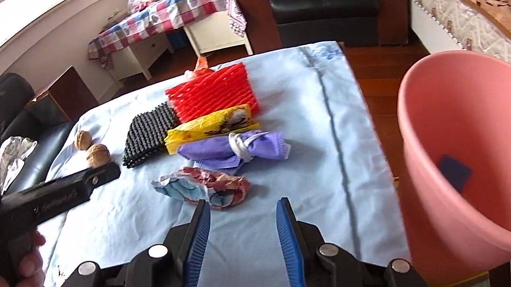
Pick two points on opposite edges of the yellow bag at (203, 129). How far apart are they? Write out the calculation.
True size ≈ 9.1 cm
Edges: (165, 141), (251, 115)
Size in pixels = sqrt((251 - 165)^2 + (141 - 115)^2) = 90 px
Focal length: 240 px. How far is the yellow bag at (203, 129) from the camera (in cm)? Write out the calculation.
Distance = focal length * true size / size in pixels = 240 * 9.1 / 90 = 24.3 cm
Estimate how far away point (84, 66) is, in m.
1.560
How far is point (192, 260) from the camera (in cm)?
8.0
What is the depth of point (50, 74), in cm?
128.0
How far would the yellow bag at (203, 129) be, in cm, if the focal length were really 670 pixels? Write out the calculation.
Distance = focal length * true size / size in pixels = 670 * 9.1 / 90 = 67.7 cm
